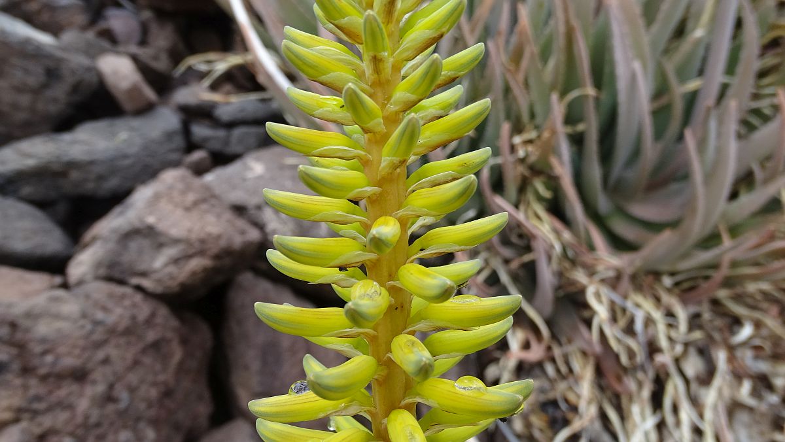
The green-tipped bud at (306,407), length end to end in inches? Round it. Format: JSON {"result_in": 1}
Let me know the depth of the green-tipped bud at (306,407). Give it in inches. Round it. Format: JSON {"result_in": 6}
